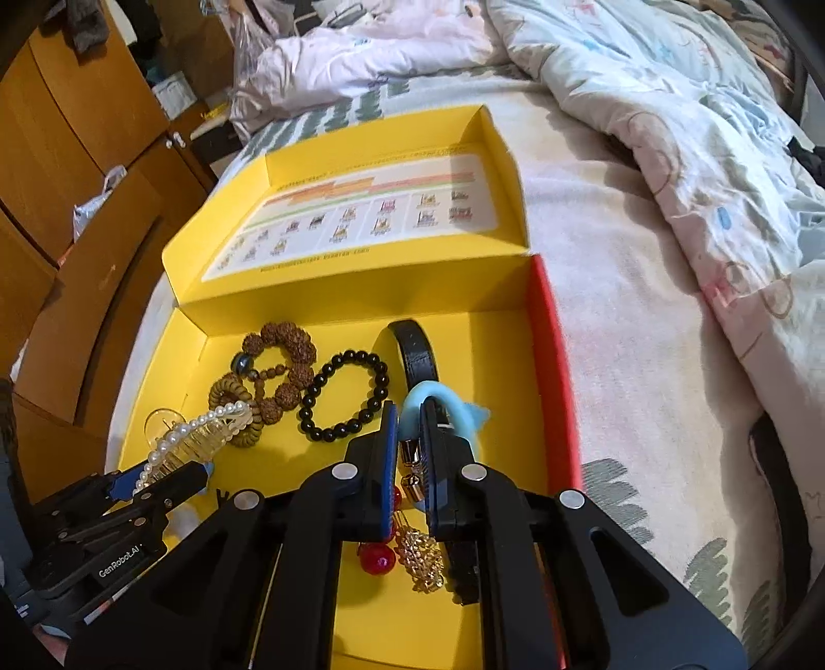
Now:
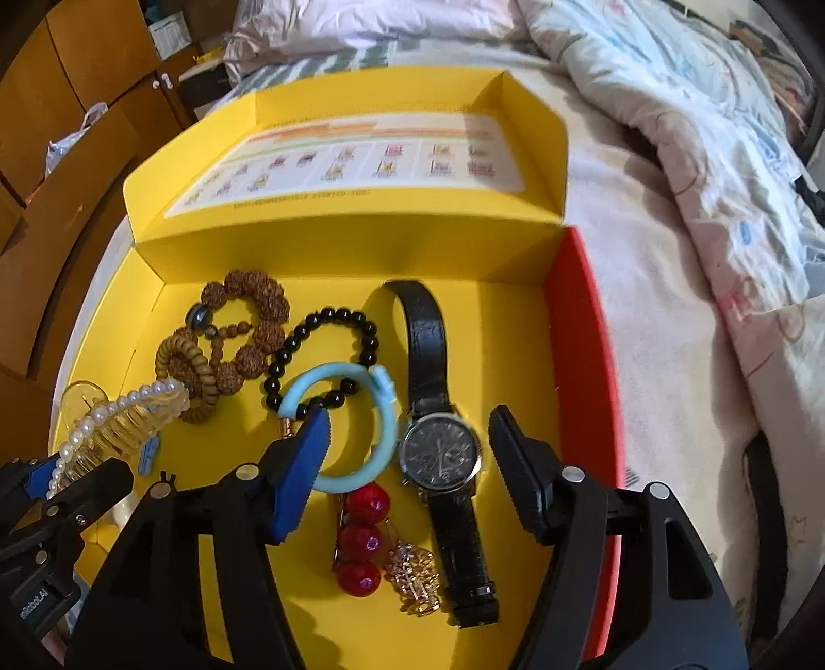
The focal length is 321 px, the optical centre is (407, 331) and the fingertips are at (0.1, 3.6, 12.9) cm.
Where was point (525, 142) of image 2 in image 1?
[501, 177]
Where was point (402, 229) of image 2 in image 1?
[399, 277]
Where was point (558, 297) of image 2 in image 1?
[534, 317]
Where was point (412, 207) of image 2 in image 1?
[402, 261]
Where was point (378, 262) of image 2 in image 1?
[383, 306]
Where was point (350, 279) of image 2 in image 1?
[362, 322]
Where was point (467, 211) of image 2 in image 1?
[448, 256]
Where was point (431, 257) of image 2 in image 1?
[426, 297]
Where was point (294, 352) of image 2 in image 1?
[322, 386]
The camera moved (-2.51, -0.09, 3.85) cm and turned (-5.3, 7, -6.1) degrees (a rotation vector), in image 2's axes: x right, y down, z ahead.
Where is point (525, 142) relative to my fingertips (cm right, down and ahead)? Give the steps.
In image 1: (501, 177)
Lens distortion: too large to triangulate
Estimated depth ≈ 21.0 cm
Right of the camera ≈ 9.4 cm
Down from the camera ≈ -15.0 cm
From the fingertips = (right, down, depth) - fingertips = (9.4, -15.0, 21.0) - (0.1, 3.6, 12.9) = (9.3, -18.6, 8.1) cm
If I closed now, would that point be between the fingertips? no
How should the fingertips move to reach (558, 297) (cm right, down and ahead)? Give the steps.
In image 1: (534, 317)
Lens distortion: small
Corrected for the turn = (534, 317) rotated by (5.3, -7, 6.1) degrees = (493, 299)
Disparity in x = 493 - 558 = -65 px
Pixels from centre = 493 - 407 = 86 px
Depth = (focal length × move right - pixels from centre × move ahead) / disparity = (321 × (-2.51) - 86 × 3.85) / (-65) = (-805.71 - 331.1) / (-65) = -1136.81 / (-65) = 17.5 cm
Right of the camera ≈ 9.0 cm
Down from the camera ≈ -2.0 cm
From the fingertips = (right, down, depth) - fingertips = (9.0, -2.0, 17.5) - (0.1, 3.6, 12.9) = (8.9, -5.6, 4.6) cm
If I closed now, would that point be between the fingertips? no
